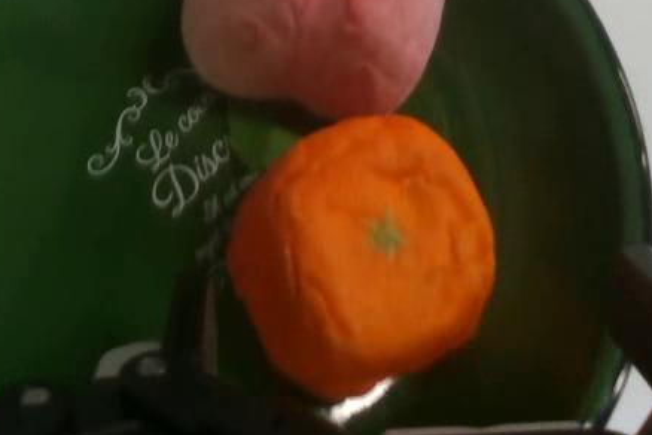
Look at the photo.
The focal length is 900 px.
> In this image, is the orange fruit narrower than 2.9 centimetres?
No
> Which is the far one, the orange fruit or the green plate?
The green plate
